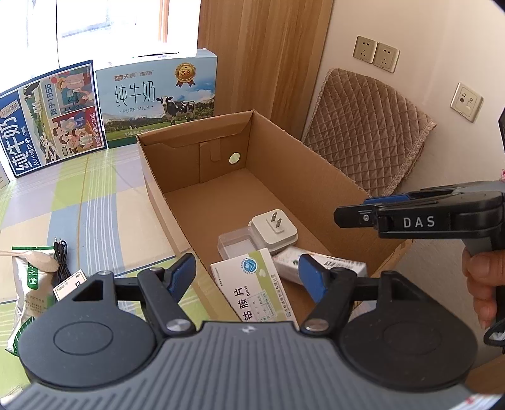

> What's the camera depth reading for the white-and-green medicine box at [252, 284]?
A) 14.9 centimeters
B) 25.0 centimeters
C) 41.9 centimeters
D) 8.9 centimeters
B) 25.0 centimeters
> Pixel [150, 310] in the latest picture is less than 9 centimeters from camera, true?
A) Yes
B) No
A) Yes
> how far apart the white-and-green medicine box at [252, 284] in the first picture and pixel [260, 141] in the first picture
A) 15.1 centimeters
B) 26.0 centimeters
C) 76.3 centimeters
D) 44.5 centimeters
B) 26.0 centimeters
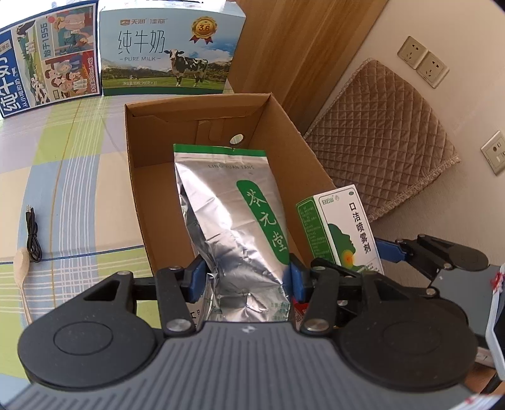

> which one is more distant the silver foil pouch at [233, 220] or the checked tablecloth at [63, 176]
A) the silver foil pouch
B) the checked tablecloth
B) the checked tablecloth
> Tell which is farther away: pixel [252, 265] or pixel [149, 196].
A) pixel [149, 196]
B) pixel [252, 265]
A) pixel [149, 196]
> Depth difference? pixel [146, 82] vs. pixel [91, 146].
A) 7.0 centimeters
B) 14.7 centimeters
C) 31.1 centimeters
A) 7.0 centimeters
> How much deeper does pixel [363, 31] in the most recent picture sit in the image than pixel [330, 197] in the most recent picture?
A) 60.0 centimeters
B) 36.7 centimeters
B) 36.7 centimeters
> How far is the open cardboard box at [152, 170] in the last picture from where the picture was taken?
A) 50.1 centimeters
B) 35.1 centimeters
B) 35.1 centimeters
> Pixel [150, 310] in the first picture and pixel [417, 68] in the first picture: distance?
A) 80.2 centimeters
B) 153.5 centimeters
A) 80.2 centimeters
